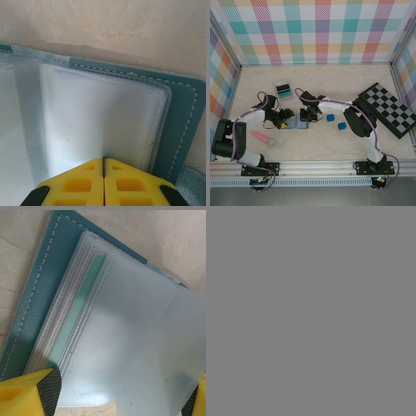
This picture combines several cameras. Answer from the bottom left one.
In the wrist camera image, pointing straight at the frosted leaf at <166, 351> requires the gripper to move up.
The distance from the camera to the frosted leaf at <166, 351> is 9.5 cm.
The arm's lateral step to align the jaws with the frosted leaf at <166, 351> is 2.7 cm to the right.
